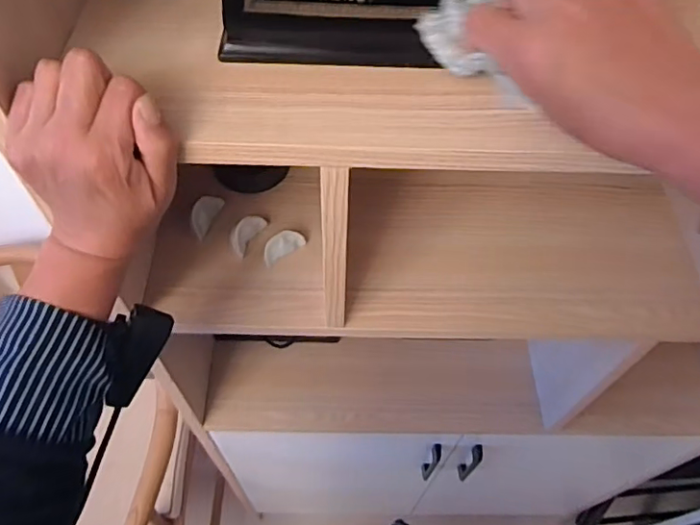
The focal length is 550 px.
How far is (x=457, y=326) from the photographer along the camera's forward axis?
544 mm

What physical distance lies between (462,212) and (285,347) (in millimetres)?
376

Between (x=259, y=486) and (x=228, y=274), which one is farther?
(x=259, y=486)

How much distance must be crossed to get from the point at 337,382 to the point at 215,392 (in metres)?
0.18

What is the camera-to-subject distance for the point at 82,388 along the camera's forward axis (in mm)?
344

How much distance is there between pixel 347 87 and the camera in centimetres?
37.1

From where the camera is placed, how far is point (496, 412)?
2.632 feet

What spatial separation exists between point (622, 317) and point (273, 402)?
1.601 feet

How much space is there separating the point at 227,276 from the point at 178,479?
2.111 ft

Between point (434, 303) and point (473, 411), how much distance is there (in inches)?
12.31

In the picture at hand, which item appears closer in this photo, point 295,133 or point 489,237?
point 295,133

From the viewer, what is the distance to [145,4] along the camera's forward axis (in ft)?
1.33

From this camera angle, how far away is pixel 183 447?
3.391ft

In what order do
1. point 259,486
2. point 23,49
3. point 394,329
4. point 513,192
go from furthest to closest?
point 259,486, point 513,192, point 394,329, point 23,49

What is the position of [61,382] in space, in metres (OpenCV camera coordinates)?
(-0.177, 0.074, 0.336)

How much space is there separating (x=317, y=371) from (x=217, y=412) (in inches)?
6.17

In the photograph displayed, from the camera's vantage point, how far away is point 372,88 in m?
0.37

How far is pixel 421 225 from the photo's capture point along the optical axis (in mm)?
599

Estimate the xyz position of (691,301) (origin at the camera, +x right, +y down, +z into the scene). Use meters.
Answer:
(0.340, 0.039, 0.551)

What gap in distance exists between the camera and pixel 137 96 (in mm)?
303

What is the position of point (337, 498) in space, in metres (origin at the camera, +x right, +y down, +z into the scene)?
(-0.031, 0.603, 1.406)

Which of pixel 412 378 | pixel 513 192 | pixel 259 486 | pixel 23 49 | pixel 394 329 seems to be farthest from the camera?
pixel 259 486

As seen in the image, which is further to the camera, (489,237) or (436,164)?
(489,237)
